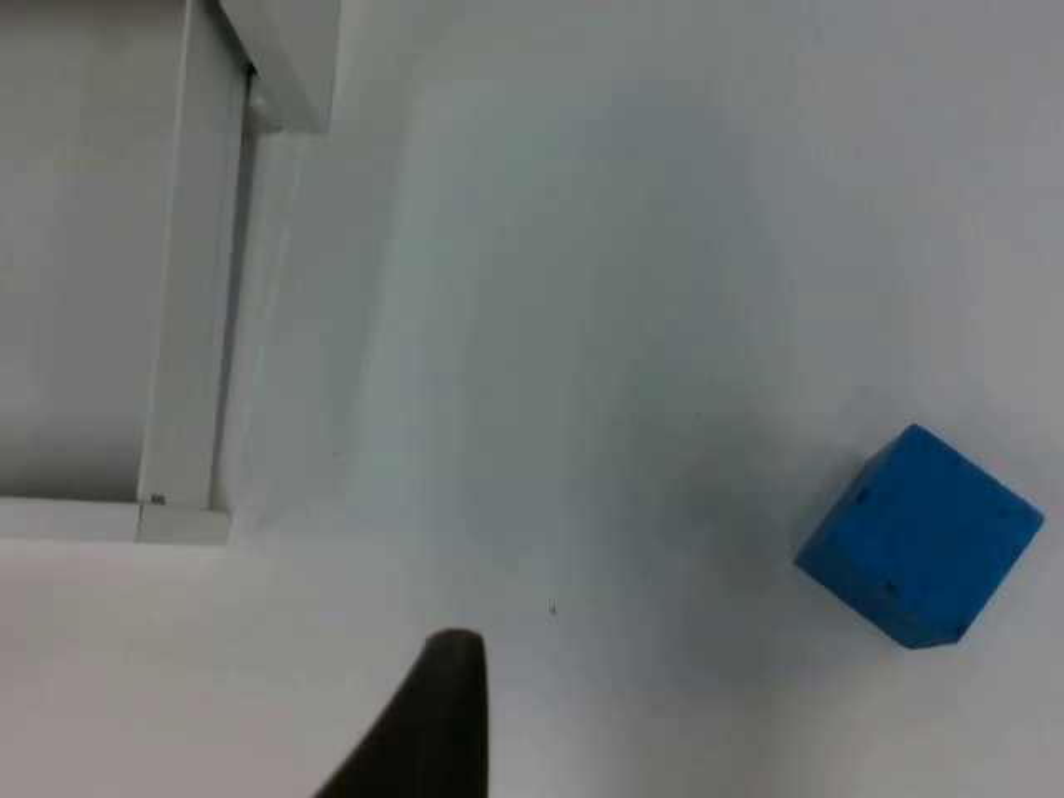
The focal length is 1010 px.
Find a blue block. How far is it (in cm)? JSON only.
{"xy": [918, 544], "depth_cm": 30.7}
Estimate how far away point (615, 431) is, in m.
0.375
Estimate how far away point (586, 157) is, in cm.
40.6
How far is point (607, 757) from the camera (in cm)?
34.5
